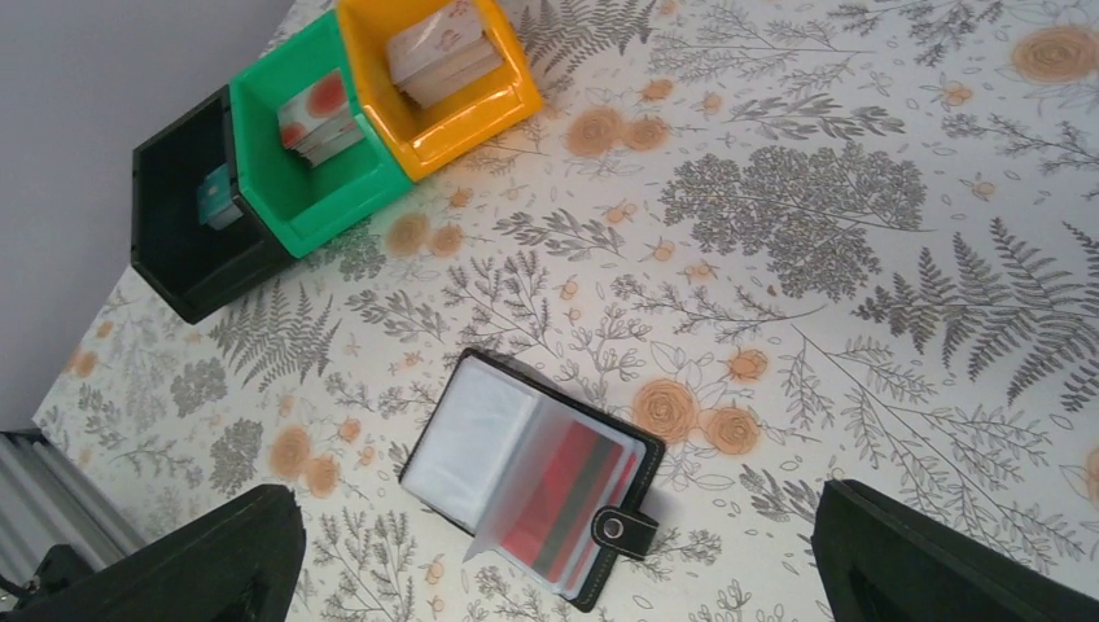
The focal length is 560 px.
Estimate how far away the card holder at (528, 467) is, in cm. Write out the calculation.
Actual size ≈ 10.1 cm
Edges: (501, 555), (580, 401)
Size in the image = √((580 − 501)² + (555 − 401)²) = 173 px
Depth = focal length × actual size / size in the image = 560 × 10.1 / 173 = 32.7 cm
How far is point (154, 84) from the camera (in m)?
0.61
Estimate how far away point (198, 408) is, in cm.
48.5
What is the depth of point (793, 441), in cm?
30.0
